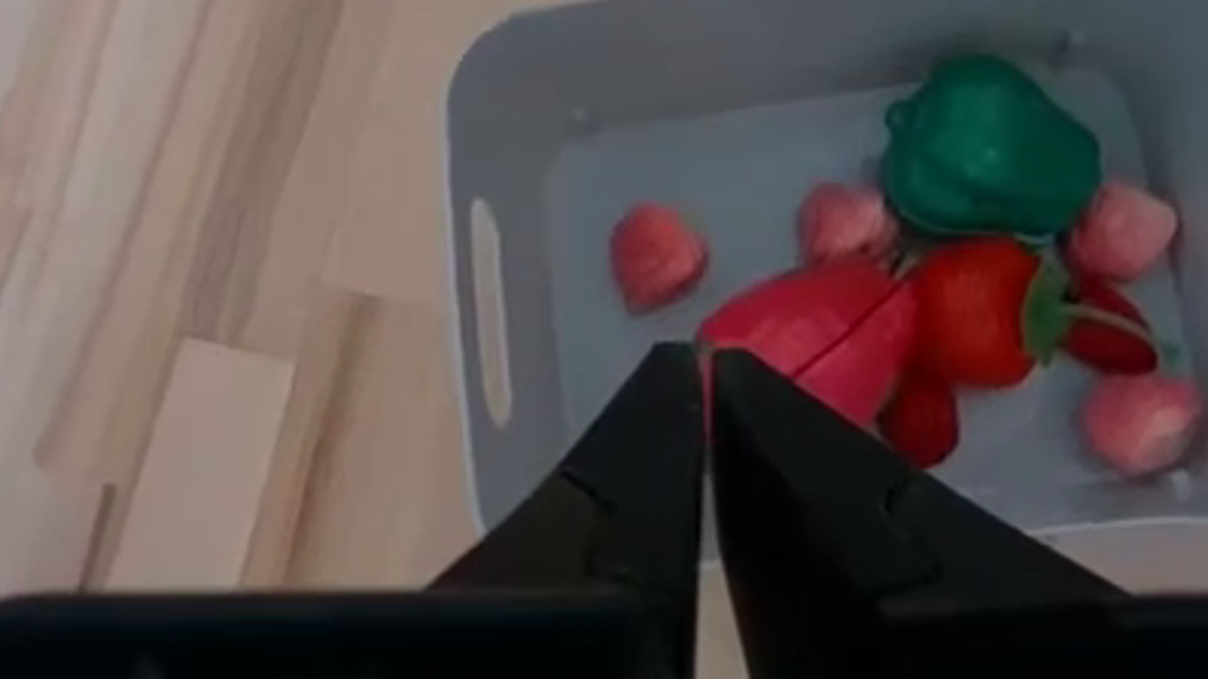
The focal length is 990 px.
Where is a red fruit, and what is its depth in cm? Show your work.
Position in the image: (655, 245)
Opposite edges: (633, 210), (676, 298)
Apparent size = √((676 - 633)² + (298 - 210)²) = 98 px
True size ≈ 2.9 cm
Distance = focal length × true size / apparent size = 990 × 2.9 / 98 = 29.3 cm
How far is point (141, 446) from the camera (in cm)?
31.6
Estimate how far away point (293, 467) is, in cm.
30.8
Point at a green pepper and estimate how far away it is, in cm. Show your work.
Position in the image: (987, 156)
Opposite edges: (890, 140), (1100, 150)
Apparent size = √((1100 - 890)² + (150 - 140)²) = 210 px
True size ≈ 5.5 cm
Distance = focal length × true size / apparent size = 990 × 5.5 / 210 = 25.9 cm
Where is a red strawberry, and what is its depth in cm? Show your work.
Position in the image: (1142, 406)
Opposite edges: (1141, 376), (1141, 473)
Apparent size = 473 - 376 = 97 px
True size ≈ 2.5 cm
Distance = focal length × true size / apparent size = 990 × 2.5 / 97 = 25.5 cm
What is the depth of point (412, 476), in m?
0.302
